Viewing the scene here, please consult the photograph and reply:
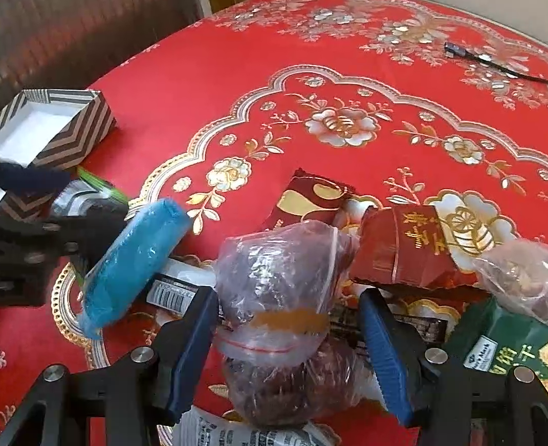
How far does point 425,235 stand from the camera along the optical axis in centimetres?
10.7

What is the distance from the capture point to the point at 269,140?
0.203 metres

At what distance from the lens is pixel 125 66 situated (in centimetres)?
32.8

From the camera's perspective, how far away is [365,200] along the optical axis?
166 mm

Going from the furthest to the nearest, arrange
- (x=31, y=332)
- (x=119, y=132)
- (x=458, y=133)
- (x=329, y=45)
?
1. (x=329, y=45)
2. (x=119, y=132)
3. (x=458, y=133)
4. (x=31, y=332)

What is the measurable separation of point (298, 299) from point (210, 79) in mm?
236

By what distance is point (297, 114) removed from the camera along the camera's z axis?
0.705 feet

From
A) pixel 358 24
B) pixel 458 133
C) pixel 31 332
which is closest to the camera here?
pixel 31 332

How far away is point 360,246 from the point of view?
0.109 m

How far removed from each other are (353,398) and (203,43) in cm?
37.2

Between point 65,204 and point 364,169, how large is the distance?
178 millimetres

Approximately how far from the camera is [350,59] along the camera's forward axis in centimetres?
25.6

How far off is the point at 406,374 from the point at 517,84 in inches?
12.17

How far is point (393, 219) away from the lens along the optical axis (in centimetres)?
11.4

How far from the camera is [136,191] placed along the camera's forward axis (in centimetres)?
19.5

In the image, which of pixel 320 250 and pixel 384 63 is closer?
pixel 320 250

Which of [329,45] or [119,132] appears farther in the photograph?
[329,45]

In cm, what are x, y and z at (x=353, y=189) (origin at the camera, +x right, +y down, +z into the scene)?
(4.3, -1.8, 16.8)

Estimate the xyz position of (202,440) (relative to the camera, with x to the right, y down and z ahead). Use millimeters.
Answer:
(-28, 82, 96)

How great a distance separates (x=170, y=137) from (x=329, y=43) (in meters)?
0.187

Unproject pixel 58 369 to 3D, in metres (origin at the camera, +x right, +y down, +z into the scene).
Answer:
(-0.059, 0.040, 0.064)

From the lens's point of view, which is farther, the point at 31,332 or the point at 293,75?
the point at 293,75

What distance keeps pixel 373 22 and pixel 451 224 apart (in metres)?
0.291
